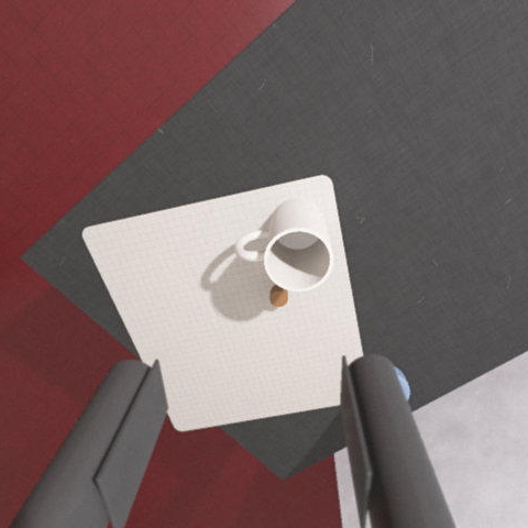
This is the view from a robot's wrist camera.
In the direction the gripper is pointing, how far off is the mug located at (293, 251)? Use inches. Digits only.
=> 14.3
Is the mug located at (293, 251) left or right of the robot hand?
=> right
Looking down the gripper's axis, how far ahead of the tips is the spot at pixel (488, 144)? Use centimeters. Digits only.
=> 37.3
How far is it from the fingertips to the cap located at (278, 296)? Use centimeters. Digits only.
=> 39.7
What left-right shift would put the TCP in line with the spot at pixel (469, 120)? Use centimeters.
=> right: 21.1
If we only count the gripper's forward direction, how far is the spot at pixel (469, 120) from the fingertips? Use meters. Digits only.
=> 0.374
